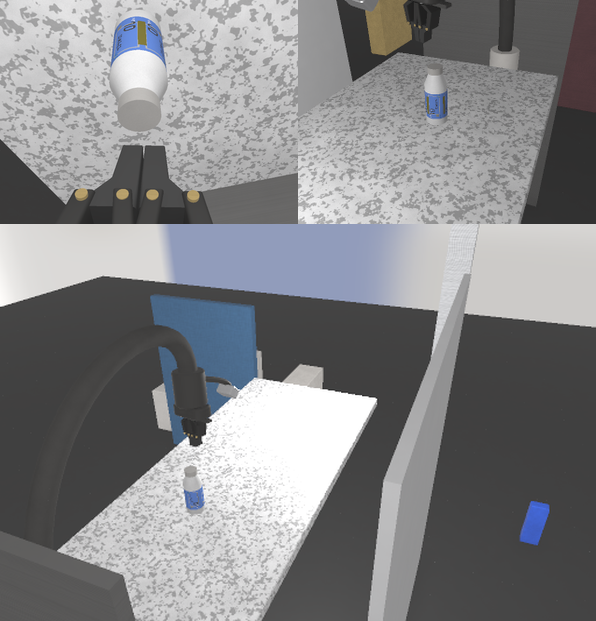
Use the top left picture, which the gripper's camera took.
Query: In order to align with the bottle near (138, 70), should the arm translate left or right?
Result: left
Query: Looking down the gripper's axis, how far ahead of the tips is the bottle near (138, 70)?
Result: 3.4 inches
